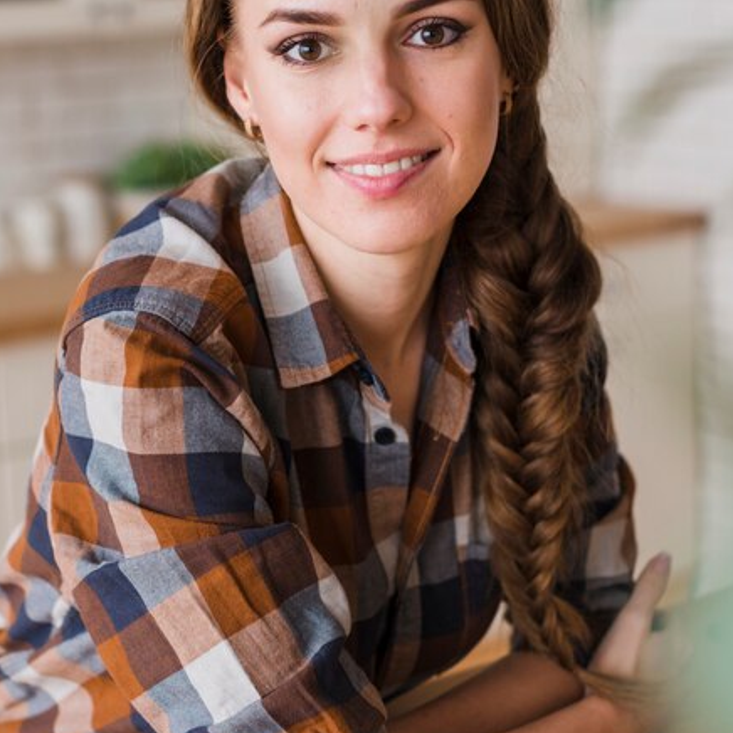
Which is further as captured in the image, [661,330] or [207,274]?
[207,274]

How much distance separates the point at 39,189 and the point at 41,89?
240mm

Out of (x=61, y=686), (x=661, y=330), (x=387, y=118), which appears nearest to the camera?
(x=661, y=330)

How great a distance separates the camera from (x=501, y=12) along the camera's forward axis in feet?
4.46

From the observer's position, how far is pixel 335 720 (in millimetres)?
1222

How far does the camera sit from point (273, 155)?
4.41ft

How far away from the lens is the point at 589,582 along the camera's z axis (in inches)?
64.9

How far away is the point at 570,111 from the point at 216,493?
21.0 inches

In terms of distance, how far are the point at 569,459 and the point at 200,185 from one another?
412 mm

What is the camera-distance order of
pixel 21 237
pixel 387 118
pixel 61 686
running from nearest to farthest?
pixel 387 118, pixel 61 686, pixel 21 237

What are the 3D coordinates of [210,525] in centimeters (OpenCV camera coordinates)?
(-11, 12, 125)

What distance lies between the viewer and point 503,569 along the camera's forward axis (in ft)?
5.09

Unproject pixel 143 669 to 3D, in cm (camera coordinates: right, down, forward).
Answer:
(-16, 22, 126)

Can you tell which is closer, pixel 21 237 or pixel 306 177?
pixel 306 177

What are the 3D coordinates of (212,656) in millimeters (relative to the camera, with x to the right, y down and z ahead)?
(-111, 209, 1229)

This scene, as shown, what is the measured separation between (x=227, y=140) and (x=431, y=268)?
1.21m

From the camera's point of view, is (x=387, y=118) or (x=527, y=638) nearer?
(x=387, y=118)

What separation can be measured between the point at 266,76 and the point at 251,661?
17.5 inches

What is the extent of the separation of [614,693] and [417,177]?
0.48m

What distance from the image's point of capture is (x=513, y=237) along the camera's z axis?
157 cm

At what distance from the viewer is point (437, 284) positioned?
1597mm

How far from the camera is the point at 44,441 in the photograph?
4.73 feet

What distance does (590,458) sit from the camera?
5.31 ft
